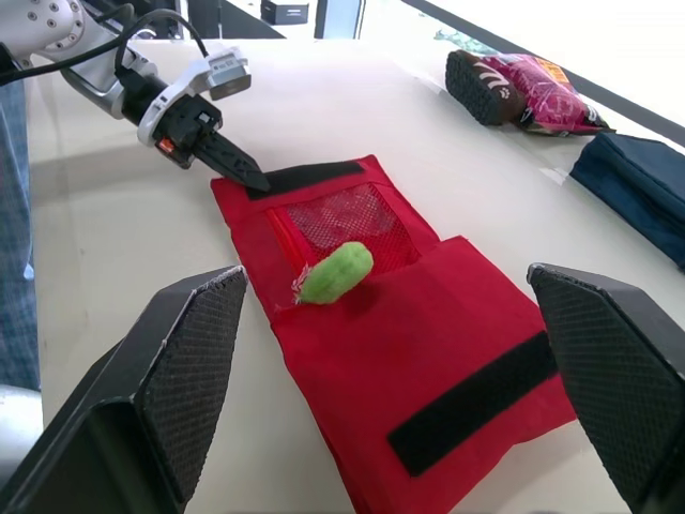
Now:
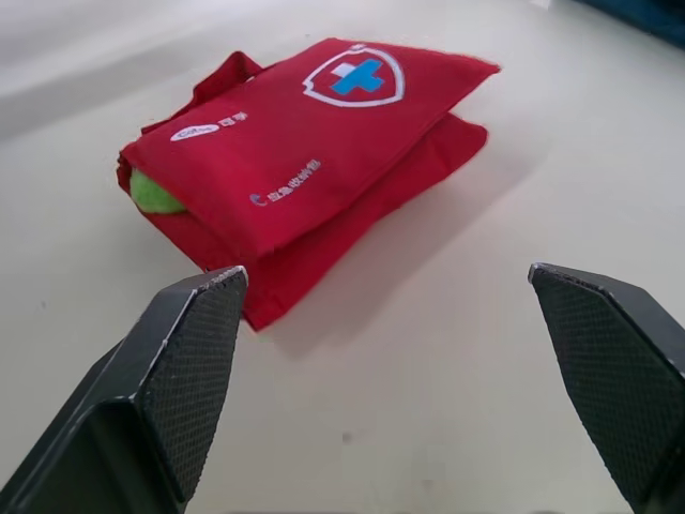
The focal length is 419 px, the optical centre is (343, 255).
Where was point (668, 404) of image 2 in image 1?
on the gripper
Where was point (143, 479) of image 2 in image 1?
on the gripper
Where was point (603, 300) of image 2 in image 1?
on the gripper
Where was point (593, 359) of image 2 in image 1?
on the gripper
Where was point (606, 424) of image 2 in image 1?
on the gripper
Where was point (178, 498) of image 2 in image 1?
on the gripper
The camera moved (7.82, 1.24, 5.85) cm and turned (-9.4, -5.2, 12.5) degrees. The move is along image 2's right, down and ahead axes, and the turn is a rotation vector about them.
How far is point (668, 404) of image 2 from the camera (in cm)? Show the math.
In image 1: it moves with the camera, so can't triangulate
Depth by eye ~ 6.0 cm
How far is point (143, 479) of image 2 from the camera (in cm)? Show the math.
In image 1: it moves with the camera, so can't triangulate
Depth by eye ~ 6.1 cm
